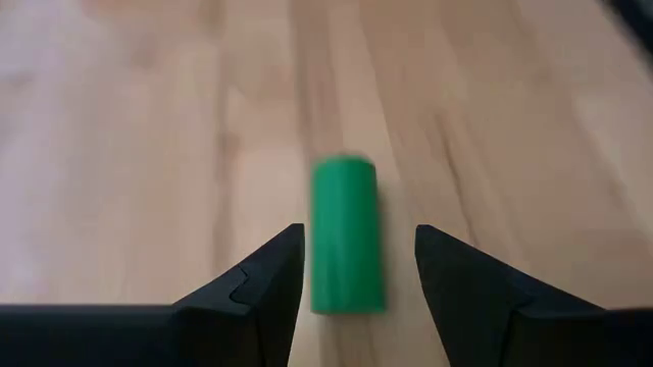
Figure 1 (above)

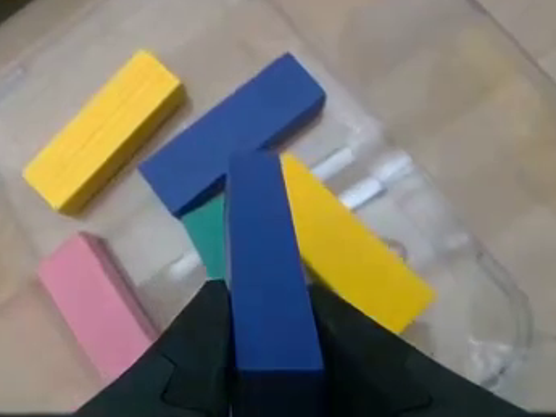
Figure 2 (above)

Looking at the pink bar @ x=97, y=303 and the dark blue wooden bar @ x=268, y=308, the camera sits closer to the dark blue wooden bar.
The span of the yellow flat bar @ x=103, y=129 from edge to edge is 2.8 centimetres.
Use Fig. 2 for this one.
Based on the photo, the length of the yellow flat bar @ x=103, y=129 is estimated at 7.2 centimetres.
